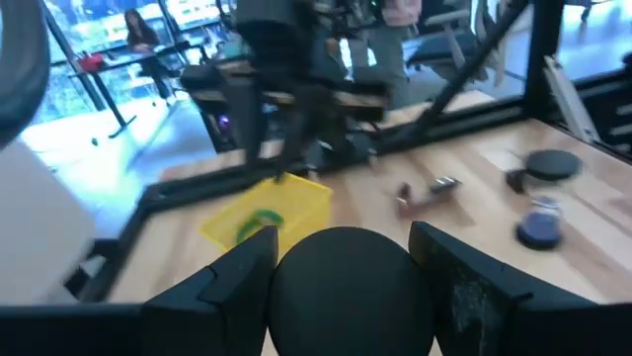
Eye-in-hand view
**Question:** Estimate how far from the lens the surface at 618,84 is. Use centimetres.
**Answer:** 56.5 cm

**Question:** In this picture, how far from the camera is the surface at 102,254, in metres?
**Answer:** 0.468 m

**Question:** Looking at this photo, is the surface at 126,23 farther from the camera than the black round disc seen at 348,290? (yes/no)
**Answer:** yes

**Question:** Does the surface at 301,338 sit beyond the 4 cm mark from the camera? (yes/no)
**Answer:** yes

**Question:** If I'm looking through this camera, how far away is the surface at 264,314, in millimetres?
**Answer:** 85 mm

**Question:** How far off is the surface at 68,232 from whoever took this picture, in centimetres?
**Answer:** 20.7 cm

